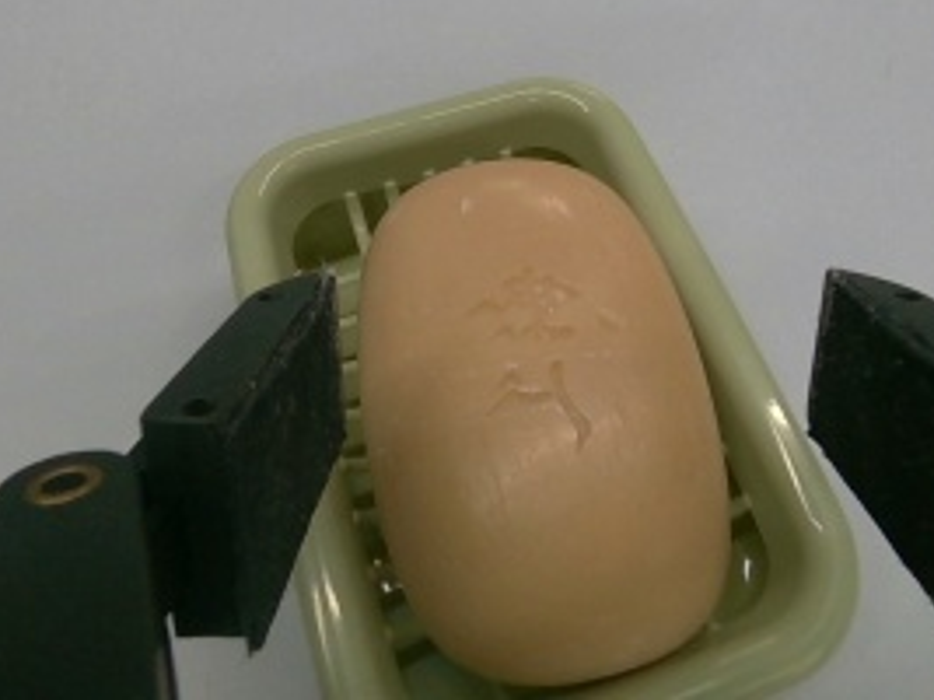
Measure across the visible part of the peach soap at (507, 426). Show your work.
Real size ≈ 5.4 cm
Endpoints: (369, 452), (706, 389)
Size in pixels = √((706 − 369)² + (452 − 389)²) = 343 px
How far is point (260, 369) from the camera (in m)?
0.074
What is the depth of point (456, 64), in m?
0.208
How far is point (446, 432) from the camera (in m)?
0.111
